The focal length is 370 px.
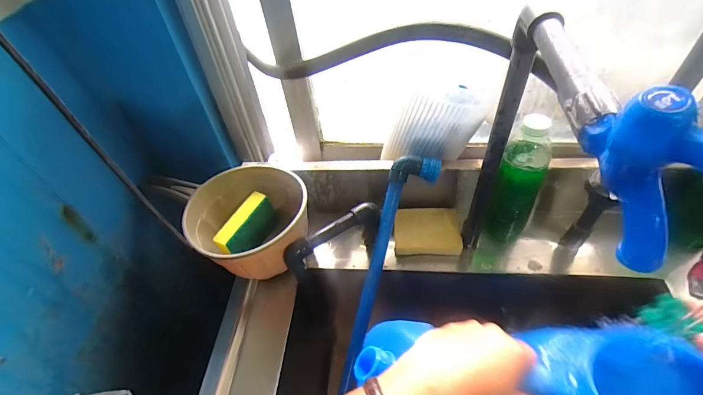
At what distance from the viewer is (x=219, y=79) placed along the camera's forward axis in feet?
1.79

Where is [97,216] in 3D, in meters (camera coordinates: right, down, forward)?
(-0.349, 0.026, 0.505)

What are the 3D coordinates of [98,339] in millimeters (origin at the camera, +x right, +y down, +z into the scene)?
(-361, 204, 526)

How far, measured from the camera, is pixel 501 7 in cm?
52.8

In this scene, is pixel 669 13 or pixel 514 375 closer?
pixel 514 375

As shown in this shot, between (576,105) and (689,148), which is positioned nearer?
(689,148)

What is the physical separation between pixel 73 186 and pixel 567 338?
2.018 feet

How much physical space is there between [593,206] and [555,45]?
1.024 feet

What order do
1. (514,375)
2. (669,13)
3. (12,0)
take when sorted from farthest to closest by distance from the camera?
1. (669,13)
2. (12,0)
3. (514,375)

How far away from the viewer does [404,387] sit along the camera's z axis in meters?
0.28

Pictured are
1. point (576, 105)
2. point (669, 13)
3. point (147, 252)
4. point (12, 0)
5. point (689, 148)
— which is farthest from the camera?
point (147, 252)

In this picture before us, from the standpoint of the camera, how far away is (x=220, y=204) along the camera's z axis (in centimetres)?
58.4

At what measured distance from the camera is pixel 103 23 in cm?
47.9

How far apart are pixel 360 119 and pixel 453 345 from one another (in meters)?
0.47

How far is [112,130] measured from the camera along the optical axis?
1.752ft

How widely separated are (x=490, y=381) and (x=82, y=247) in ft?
1.69

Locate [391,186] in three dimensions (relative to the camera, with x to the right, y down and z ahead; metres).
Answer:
(0.058, -0.016, 0.536)

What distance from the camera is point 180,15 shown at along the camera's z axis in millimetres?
463

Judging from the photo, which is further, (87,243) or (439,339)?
(87,243)

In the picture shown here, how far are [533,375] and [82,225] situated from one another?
55.1cm

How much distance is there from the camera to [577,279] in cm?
57.7

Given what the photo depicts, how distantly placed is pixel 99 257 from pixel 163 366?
20.3 cm

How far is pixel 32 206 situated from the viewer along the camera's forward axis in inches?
16.28
